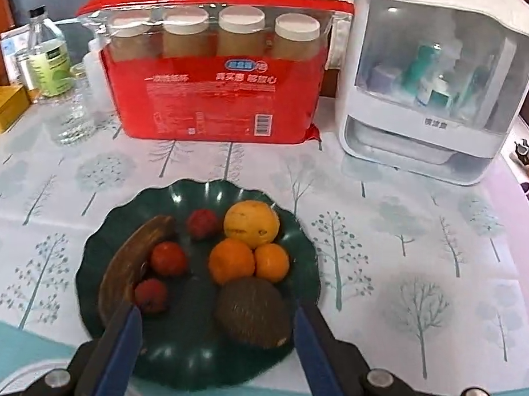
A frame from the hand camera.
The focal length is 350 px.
- To push the white appliance at (443, 46) off the farther of the photo's left and right edges, which side of it do I poke, right or left?
- right
- Suppose the white appliance at (443, 46) is rotated so it points at the small orange fruit at (230, 258). Does it then point right or left in the camera's view?
- left
- If rows were numbered upward starting from the bottom edge, which of the large orange at (252, 221) or the white appliance at (443, 46) would be in a higher-numbered row?
- the white appliance
